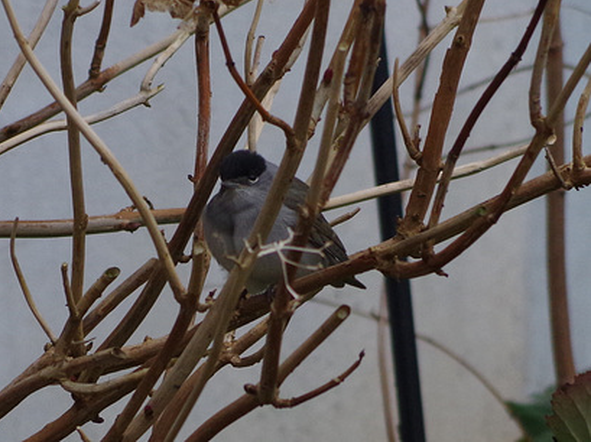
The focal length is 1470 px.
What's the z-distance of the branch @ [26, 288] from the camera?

That's 75.8 cm.

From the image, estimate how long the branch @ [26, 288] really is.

I'd put the branch @ [26, 288] at 6.9 cm.

